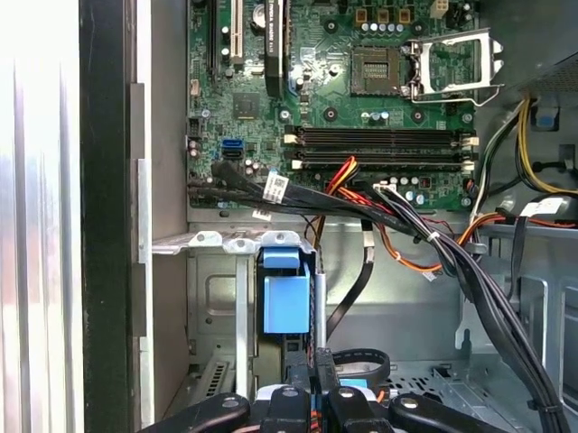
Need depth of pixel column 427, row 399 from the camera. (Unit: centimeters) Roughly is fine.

10

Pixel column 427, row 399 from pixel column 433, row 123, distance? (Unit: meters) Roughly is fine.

0.26

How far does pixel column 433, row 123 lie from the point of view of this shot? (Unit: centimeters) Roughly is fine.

31

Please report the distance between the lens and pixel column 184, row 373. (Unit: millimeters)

292

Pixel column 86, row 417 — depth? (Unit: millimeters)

147

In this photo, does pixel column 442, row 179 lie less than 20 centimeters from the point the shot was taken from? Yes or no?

No

